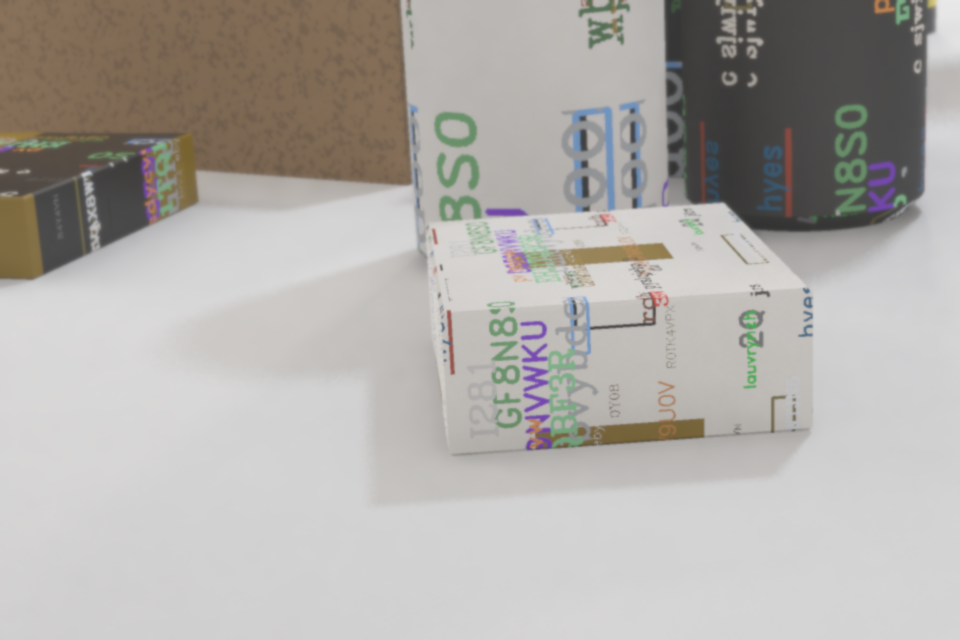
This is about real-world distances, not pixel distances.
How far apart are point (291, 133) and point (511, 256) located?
0.275 m

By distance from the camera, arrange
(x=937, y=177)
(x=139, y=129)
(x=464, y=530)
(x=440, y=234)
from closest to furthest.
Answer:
(x=464, y=530) < (x=440, y=234) < (x=937, y=177) < (x=139, y=129)

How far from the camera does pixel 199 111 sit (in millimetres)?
656

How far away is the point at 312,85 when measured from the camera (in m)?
0.624

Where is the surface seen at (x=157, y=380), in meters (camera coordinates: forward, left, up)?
(0.404, 0.076, -0.014)

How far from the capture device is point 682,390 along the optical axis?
34.3 cm

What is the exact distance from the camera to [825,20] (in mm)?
490

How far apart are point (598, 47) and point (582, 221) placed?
0.070 metres

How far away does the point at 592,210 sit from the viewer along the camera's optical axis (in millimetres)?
467

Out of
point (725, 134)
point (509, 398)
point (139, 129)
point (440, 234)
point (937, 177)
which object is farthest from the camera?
point (139, 129)

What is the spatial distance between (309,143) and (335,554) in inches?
13.81

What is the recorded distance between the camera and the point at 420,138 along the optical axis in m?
0.480

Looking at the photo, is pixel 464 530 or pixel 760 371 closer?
pixel 464 530

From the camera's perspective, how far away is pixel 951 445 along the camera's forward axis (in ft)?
1.100

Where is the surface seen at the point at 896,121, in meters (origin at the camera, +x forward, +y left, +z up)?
(0.506, -0.123, 0.058)

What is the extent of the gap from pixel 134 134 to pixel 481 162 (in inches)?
7.14

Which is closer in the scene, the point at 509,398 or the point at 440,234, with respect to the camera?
the point at 509,398

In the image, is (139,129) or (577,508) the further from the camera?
(139,129)

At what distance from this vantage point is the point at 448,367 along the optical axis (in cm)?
33.8

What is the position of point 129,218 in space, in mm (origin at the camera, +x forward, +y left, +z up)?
(557, 114, 33)

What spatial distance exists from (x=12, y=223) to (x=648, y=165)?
0.186 m

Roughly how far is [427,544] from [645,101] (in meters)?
0.204

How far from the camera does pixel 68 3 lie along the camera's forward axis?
67.8cm
